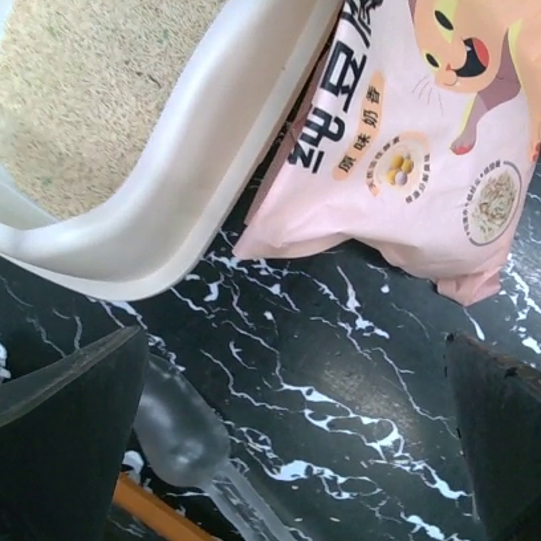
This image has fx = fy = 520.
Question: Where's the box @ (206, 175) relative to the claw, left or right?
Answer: Left.

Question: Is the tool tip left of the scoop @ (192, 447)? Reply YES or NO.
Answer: NO.

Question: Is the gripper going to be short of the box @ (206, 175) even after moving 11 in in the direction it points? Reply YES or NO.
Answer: NO.

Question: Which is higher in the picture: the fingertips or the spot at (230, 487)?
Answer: The fingertips.

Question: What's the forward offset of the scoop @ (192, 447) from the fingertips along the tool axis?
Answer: 7.2 cm.

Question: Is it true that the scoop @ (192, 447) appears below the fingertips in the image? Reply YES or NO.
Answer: YES.

